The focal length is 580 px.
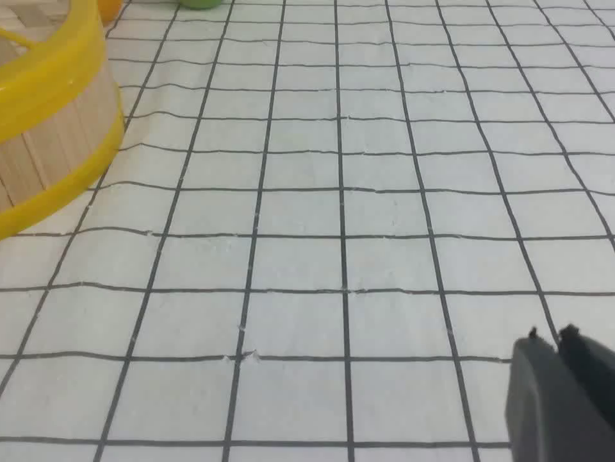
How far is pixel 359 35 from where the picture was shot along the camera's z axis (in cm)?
50.7

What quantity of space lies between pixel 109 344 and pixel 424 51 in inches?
13.61

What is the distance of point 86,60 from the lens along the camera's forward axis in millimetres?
338

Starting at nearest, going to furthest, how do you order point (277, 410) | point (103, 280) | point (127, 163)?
1. point (277, 410)
2. point (103, 280)
3. point (127, 163)

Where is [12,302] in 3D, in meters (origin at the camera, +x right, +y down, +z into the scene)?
(-0.149, 0.036, 0.296)

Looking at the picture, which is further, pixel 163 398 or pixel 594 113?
pixel 594 113

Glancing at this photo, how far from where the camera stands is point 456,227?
0.326 m

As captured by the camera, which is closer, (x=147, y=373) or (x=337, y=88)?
(x=147, y=373)

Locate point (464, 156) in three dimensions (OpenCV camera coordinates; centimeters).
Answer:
(10.1, -4.8, 37.4)

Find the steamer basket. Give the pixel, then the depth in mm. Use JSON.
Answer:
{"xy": [0, 173], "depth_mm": 308}

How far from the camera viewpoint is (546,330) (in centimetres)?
27.3

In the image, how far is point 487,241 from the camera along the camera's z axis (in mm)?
317

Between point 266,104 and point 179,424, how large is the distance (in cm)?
25.4

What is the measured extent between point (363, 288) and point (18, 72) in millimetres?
206

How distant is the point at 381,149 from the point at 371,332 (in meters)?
0.149

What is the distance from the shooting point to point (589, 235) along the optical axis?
1.043 feet

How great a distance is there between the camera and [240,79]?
0.456m

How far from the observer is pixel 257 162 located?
0.377 metres
